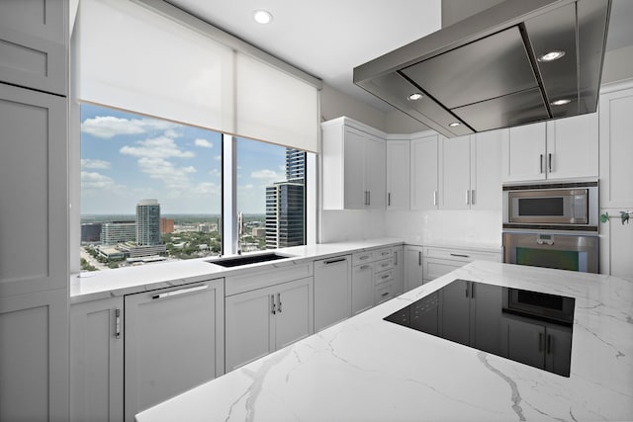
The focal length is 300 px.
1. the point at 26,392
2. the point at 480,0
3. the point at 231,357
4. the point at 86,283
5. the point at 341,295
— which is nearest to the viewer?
the point at 480,0

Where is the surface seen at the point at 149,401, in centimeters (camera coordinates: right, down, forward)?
(-90, 103, 159)

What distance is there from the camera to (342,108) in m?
3.73

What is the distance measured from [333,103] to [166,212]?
7.60ft

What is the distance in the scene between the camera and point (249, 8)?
85.1 inches

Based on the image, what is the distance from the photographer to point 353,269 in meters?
3.02

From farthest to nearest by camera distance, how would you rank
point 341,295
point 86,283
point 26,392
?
point 341,295
point 86,283
point 26,392

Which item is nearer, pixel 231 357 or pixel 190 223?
pixel 231 357

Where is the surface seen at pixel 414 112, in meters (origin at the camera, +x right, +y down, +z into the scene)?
(0.45, -0.45, 1.34)

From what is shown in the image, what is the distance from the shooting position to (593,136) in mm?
2516

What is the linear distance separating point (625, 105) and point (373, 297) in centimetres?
275

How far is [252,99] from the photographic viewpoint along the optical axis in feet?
8.88

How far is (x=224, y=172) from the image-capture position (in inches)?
106

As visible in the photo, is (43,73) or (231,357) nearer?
(43,73)

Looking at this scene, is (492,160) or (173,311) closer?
(173,311)

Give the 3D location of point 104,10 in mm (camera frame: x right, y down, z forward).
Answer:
(-1325, -1254, 1848)

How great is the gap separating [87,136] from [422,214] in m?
3.68

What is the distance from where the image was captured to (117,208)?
2068mm

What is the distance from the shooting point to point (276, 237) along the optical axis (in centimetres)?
314

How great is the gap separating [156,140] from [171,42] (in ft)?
2.37

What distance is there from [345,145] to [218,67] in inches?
58.9

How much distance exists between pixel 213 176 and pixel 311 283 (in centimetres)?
127

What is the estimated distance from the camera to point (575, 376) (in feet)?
2.35
